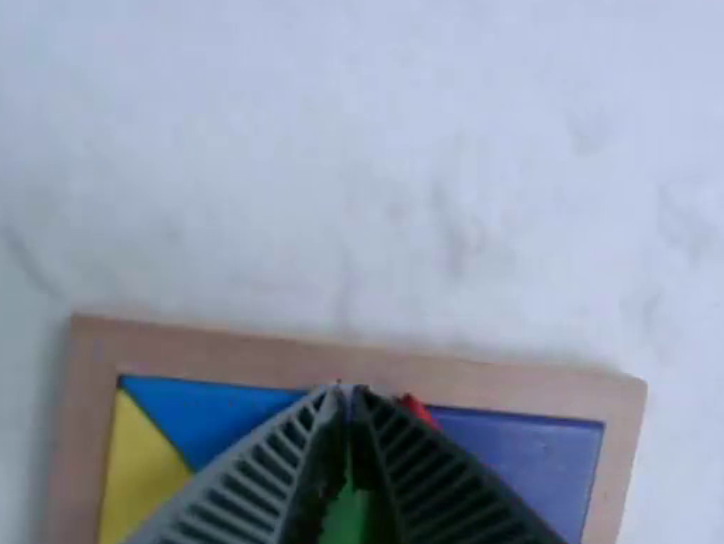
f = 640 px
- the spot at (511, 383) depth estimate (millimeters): 138
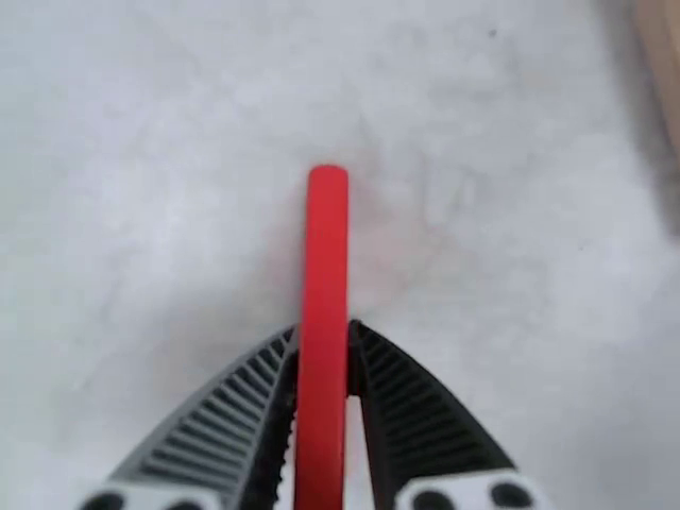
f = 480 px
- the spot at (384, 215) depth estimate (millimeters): 109
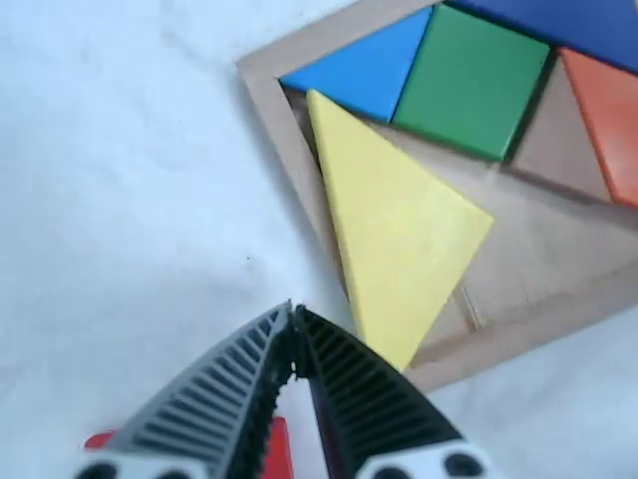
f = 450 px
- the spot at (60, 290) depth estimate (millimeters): 152
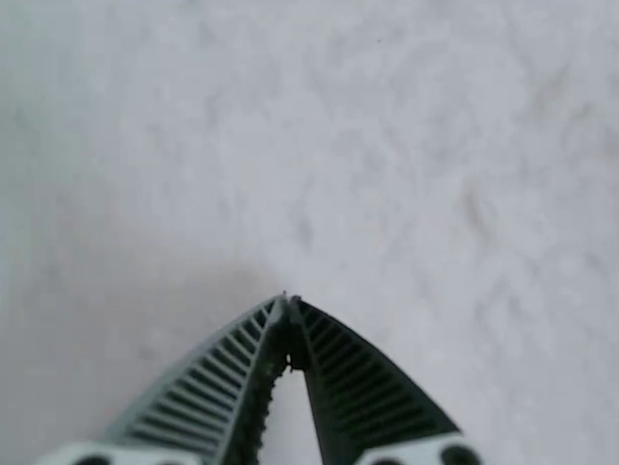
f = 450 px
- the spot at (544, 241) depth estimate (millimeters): 135
